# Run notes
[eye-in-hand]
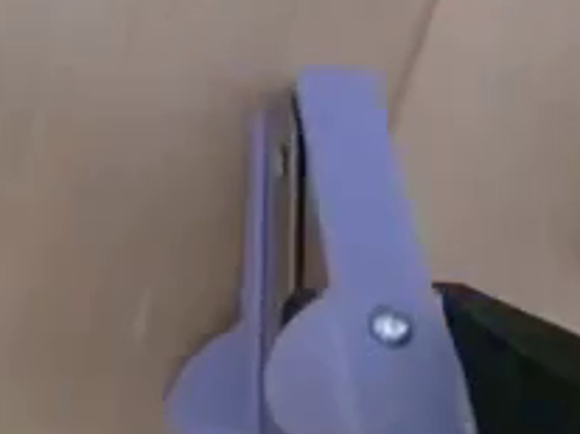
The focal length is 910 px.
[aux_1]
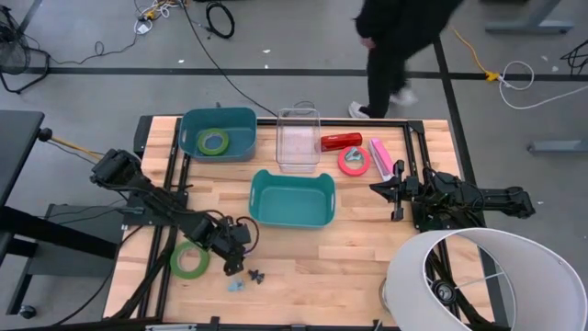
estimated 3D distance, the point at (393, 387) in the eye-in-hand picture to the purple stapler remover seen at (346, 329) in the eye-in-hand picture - 0.008 m
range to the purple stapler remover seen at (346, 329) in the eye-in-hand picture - 0.098 m
